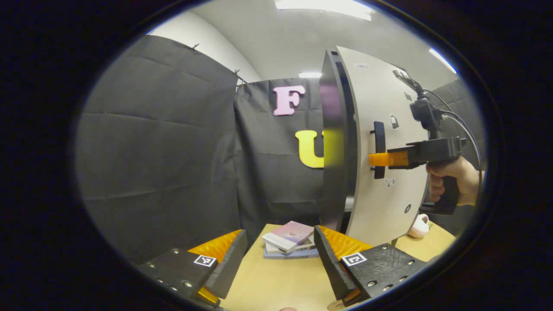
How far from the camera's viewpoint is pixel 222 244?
0.322 feet

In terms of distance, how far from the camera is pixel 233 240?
109 millimetres

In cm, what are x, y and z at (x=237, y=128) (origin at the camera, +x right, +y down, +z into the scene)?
(-34.0, -29.2, 118.6)

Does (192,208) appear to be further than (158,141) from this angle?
Yes

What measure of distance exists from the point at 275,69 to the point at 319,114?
247.2 cm

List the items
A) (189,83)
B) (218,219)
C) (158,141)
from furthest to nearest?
(218,219) > (189,83) > (158,141)

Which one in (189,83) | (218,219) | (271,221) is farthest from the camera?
(271,221)

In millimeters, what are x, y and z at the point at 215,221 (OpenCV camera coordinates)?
(-447, 554, 858)

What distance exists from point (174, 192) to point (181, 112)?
540 millimetres

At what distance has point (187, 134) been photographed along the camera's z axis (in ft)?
2.374

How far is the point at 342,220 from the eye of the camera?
15.76 inches

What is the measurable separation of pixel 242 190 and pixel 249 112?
79.1 centimetres

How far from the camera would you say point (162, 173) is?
553 mm

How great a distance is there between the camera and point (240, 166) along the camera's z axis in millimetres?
1150

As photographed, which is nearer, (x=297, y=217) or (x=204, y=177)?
(x=204, y=177)

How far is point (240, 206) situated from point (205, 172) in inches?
19.97

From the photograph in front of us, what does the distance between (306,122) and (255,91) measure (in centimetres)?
62.8

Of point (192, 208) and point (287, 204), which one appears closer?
point (192, 208)

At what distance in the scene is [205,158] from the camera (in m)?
0.861

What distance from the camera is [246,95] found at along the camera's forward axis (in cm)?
121.6

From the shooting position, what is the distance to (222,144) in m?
1.040

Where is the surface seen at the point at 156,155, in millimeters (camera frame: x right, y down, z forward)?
(-621, -8, 522)

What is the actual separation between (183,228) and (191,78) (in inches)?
44.30
